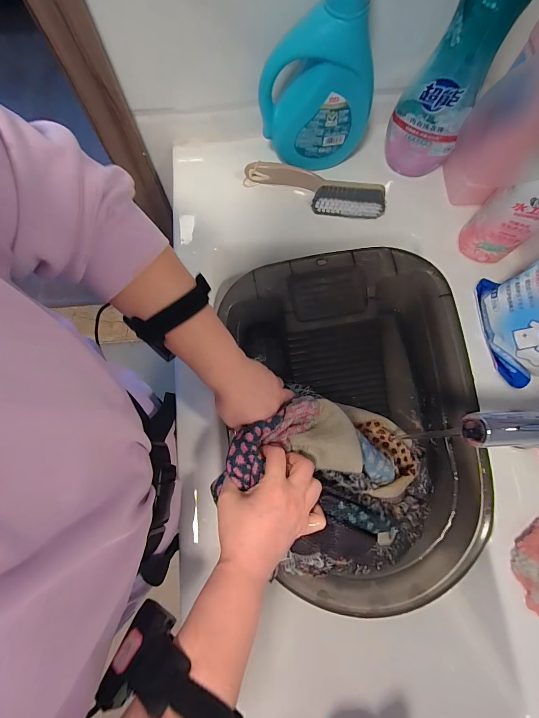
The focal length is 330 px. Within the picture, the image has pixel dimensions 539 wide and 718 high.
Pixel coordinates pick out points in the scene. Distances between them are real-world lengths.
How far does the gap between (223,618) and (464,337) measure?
431 mm

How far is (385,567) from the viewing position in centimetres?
45.3

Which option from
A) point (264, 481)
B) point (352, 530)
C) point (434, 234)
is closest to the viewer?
point (264, 481)

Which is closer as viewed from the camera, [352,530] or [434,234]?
[352,530]

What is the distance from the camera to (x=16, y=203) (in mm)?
200

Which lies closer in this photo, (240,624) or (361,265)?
(240,624)

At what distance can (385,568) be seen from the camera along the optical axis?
1.484 feet

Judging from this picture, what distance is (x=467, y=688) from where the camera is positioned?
389 millimetres

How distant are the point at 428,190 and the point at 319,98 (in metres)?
0.225

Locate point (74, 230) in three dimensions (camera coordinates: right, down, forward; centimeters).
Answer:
(-14.1, -9.3, 23.1)

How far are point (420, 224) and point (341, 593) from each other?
538 millimetres

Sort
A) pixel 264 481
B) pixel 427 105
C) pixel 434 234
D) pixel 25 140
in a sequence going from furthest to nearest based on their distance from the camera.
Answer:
pixel 434 234, pixel 427 105, pixel 264 481, pixel 25 140

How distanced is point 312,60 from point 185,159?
24.9cm

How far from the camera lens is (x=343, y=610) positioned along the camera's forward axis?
0.410 m

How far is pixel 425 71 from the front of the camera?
0.429 metres

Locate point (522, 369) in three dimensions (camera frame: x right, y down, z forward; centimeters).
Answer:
(32.6, 1.4, 43.1)

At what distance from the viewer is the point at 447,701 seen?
381 mm

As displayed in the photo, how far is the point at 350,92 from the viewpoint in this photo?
41.6 centimetres

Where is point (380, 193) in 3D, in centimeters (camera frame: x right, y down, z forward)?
(16.0, -24.1, 47.9)

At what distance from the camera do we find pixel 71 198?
226 mm

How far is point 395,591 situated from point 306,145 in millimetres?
625

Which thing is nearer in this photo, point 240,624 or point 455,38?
point 240,624

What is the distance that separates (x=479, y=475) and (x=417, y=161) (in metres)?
0.461
